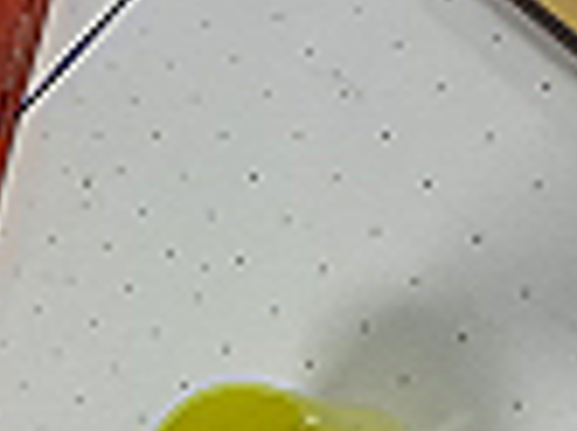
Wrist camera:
Depth of point column 351, row 86 from the viewer?
1) 7.8 centimeters 2) 25.4 centimeters 3) 4.3 centimeters 4) 14.0 centimeters

2

Please identify which of point column 45, row 38 and point column 59, row 385 is nearest the camera.
1) point column 45, row 38 2) point column 59, row 385

2

what depth is point column 239, row 121 at
1) 15.5 centimeters 2) 8.7 centimeters 3) 4.9 centimeters 4) 27.5 centimeters

4

What is the distance between the camera and point column 490, row 163?
1) 7.7 centimeters 2) 11.0 centimeters 3) 15.6 centimeters 4) 22.3 centimeters

4

